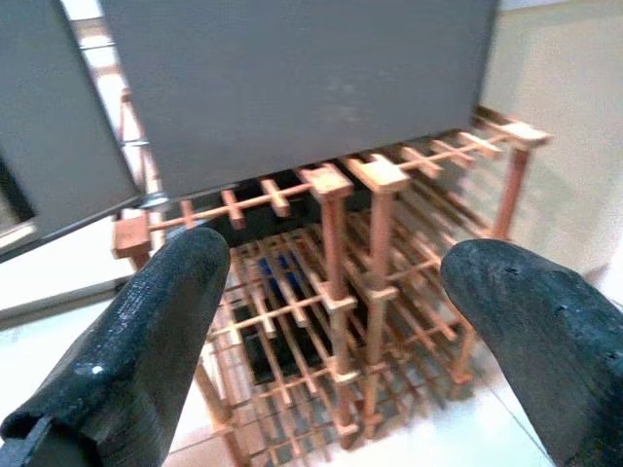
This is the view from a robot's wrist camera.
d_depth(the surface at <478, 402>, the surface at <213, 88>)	49 cm
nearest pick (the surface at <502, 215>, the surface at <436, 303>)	the surface at <502, 215>
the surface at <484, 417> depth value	83 cm
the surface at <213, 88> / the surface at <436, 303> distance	63 cm
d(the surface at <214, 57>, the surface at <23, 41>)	15 cm
